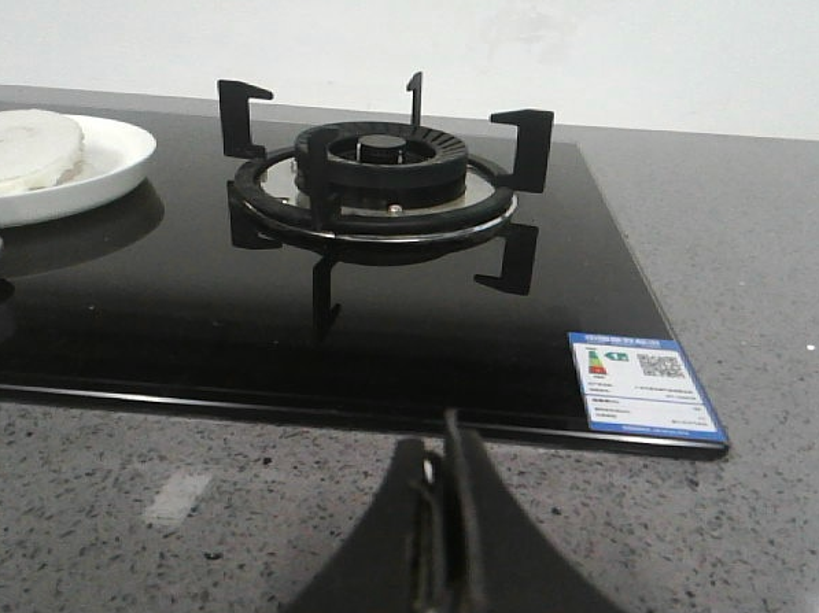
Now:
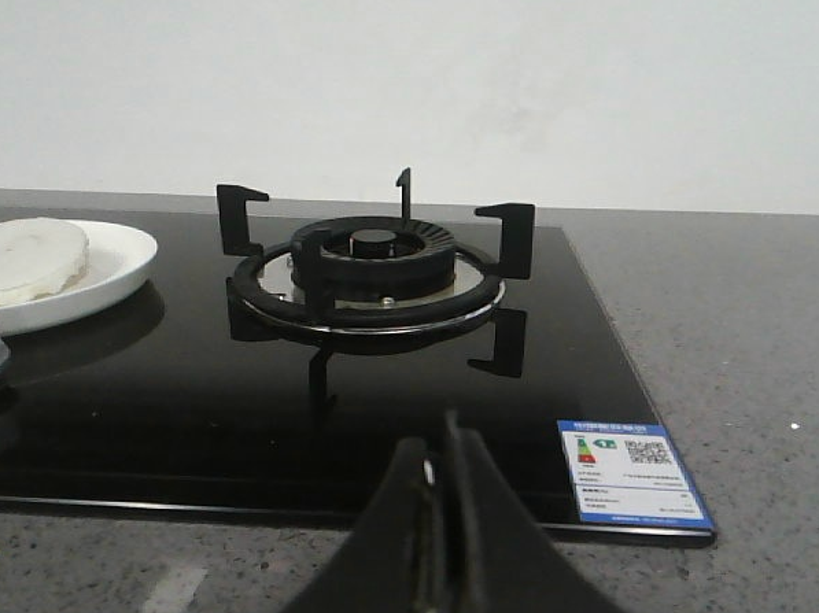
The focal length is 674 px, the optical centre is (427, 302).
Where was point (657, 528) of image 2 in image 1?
[668, 439]
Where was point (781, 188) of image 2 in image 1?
[807, 112]
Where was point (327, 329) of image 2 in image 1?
[332, 235]
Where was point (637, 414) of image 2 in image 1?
[650, 330]
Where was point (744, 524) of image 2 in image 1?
[755, 440]
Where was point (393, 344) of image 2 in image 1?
[399, 254]
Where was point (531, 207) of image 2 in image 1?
[550, 114]
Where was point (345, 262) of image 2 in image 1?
[352, 166]
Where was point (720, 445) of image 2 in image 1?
[734, 362]
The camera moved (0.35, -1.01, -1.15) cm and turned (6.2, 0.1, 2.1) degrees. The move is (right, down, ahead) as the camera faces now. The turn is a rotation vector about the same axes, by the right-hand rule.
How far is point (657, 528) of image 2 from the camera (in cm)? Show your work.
In image 1: (668, 439)
Lens distortion: small
Without the rotation = (668, 439) rotated by (-6.2, -0.1, -2.1) degrees = (680, 508)
Shift in x = 680 - 657 = 23 px
Pixels from centre = 680 - 427 = 253 px
Depth = (focal length * move right - pixels from centre * move ahead) / shift = (674 * 0.35 - 253 * (-1.15)) / 23 = (235.9 - (-290.95)) / 23 = 526.85 / 23 = 22.9 cm
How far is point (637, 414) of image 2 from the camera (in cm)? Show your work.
In image 1: (650, 330)
Lens distortion: small
Without the rotation = (650, 330) rotated by (-6.2, -0.1, -2.1) degrees = (653, 395)
Shift in y = 395 - 414 = -19 px
Pixels from centre = 395 - 302 = 93 px
Depth = (focal length * move down - pixels from centre * move ahead) / shift = (674 * (-1.01) - 93 * (-1.15)) / (-19) = (-680.74 - (-106.95)) / (-19) = -573.79 / (-19) = 30.2 cm
